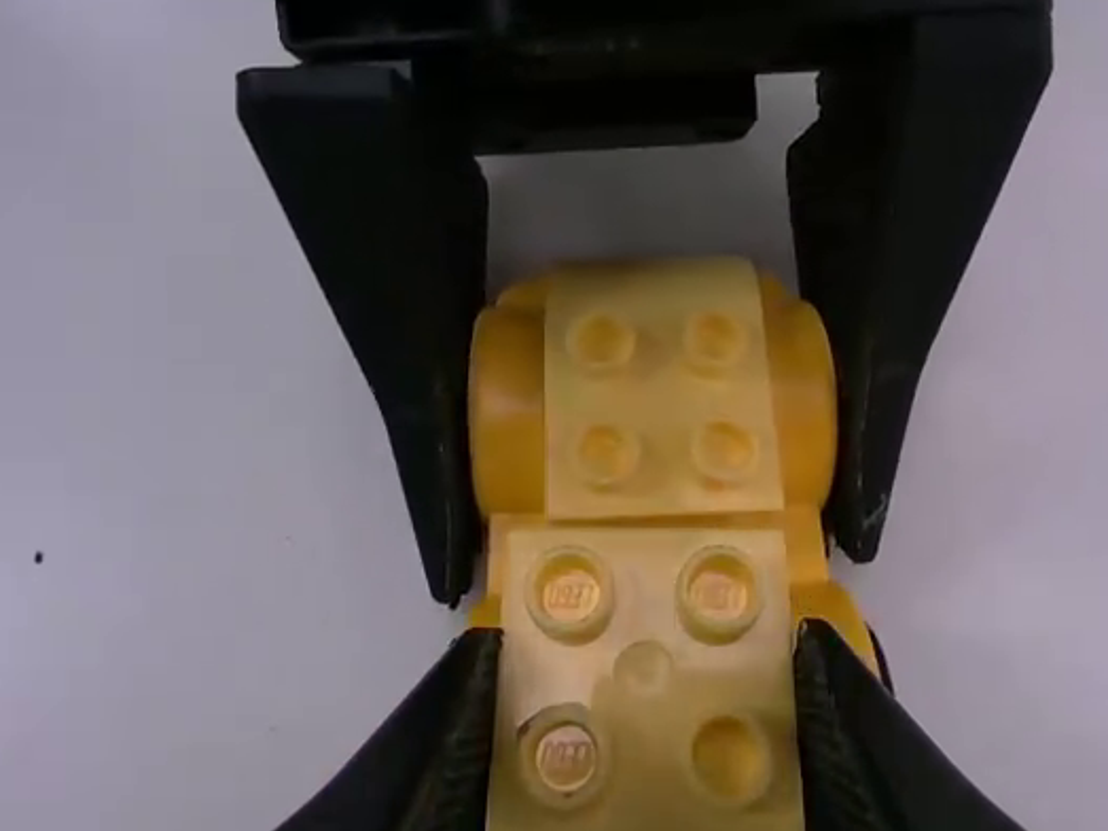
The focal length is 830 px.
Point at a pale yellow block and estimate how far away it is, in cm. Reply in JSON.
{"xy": [645, 719], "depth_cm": 8.6}
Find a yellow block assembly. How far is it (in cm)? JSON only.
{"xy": [653, 399], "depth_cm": 11.1}
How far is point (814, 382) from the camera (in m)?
0.12
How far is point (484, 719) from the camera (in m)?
0.08
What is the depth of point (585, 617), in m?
0.09
